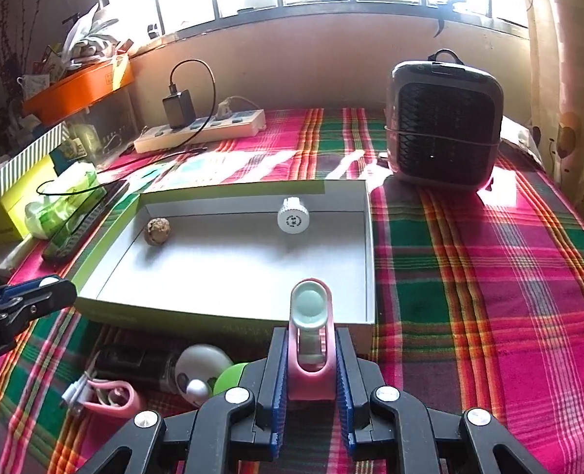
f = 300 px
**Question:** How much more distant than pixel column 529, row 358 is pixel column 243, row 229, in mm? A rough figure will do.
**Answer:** 136

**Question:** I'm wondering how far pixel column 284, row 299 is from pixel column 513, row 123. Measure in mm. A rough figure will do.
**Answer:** 431

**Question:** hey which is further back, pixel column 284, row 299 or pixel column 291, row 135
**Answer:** pixel column 291, row 135

